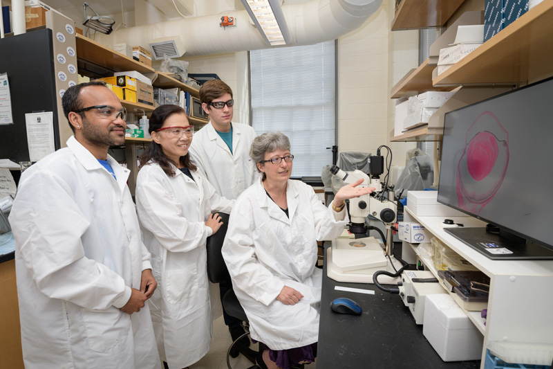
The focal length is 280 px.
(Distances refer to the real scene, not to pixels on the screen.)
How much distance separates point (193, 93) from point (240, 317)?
3.08m

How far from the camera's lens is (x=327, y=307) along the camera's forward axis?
1.07 meters

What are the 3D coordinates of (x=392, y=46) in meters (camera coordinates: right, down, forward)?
(1.46, -1.74, 3.58)

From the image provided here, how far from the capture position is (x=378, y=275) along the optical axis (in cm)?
125

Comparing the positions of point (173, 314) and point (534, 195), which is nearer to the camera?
point (534, 195)

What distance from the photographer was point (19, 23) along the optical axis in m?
1.60

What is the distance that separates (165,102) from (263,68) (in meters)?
1.90

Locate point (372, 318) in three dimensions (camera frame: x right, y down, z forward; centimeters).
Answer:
(34, 47, 100)

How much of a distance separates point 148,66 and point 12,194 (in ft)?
5.86

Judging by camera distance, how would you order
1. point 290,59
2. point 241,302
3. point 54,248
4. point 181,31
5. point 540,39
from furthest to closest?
point 290,59, point 181,31, point 241,302, point 54,248, point 540,39

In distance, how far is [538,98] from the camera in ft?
2.14

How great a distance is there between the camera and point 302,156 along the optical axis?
4414mm

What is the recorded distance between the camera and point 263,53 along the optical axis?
4.36 metres

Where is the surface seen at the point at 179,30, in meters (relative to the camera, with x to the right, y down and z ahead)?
(-1.17, -1.86, 3.43)

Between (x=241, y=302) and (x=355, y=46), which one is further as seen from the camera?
(x=355, y=46)

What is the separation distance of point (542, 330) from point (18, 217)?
1.48m

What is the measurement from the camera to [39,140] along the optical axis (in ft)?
5.09

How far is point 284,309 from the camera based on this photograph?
4.06 feet

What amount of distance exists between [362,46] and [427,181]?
2376 mm

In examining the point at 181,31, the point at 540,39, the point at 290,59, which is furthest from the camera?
the point at 290,59

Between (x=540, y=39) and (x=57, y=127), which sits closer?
(x=540, y=39)

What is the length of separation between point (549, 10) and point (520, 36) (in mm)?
158

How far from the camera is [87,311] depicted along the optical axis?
1021 millimetres
